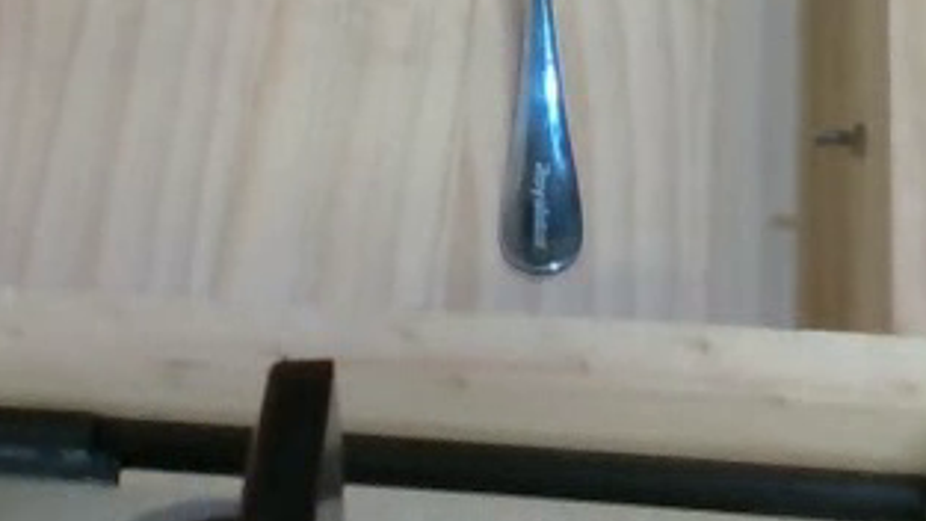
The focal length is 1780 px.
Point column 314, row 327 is 115mm above the table.
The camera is 447mm above the table.
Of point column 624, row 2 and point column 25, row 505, point column 25, row 505 is lower.
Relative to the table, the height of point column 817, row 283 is 32mm.
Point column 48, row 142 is 29mm above the table.
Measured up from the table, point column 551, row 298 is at 25mm.
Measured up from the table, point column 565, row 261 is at 27mm.
